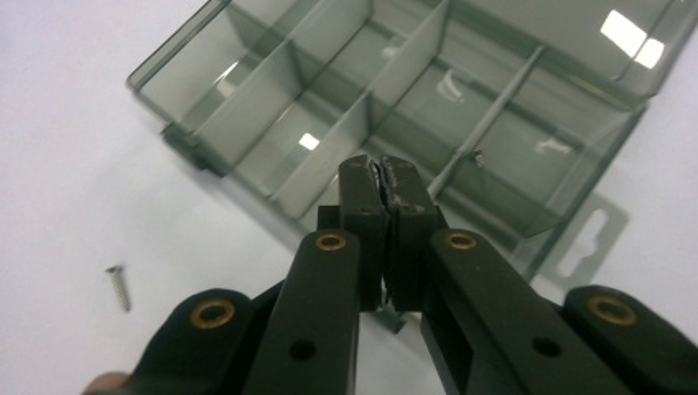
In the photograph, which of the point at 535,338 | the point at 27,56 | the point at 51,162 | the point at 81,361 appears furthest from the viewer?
the point at 27,56

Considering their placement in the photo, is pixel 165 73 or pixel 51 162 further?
pixel 51 162

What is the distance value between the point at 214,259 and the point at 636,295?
0.202 metres

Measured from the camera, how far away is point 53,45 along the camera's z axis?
0.236 m

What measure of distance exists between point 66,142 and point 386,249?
0.223 metres

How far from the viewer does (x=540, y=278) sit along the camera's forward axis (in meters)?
0.167

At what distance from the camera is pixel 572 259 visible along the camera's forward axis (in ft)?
0.554

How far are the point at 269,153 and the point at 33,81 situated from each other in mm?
169

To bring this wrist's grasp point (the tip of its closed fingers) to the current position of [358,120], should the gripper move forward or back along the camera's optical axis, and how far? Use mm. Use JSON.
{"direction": "forward", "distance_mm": 55}

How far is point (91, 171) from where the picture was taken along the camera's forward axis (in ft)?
0.672

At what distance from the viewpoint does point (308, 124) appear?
0.200 metres

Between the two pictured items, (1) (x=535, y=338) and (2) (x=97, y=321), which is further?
(2) (x=97, y=321)

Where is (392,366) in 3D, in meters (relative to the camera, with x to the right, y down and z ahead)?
(0.020, 0.078, 0.164)

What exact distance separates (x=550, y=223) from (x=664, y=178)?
8.8cm

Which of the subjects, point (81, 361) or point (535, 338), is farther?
point (81, 361)

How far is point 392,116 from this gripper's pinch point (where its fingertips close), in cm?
6.1

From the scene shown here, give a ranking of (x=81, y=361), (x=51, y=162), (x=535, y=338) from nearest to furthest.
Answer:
(x=535, y=338), (x=81, y=361), (x=51, y=162)

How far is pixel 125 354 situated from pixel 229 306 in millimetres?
156

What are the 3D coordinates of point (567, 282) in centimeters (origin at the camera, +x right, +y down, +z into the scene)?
(10.2, 4.0, 16.6)

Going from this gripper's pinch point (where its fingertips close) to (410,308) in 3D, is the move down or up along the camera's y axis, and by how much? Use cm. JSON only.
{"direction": "down", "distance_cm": 2.0}

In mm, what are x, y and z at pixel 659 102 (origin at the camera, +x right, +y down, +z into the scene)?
(164, -50, 187)

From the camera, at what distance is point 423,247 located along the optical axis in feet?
0.260

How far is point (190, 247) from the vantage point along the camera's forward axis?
0.187 m

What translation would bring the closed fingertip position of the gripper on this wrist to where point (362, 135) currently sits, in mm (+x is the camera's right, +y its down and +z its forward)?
(-1, -38, 73)

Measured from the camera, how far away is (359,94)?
0.538 ft

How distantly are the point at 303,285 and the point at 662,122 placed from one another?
0.709ft

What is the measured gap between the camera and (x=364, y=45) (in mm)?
211
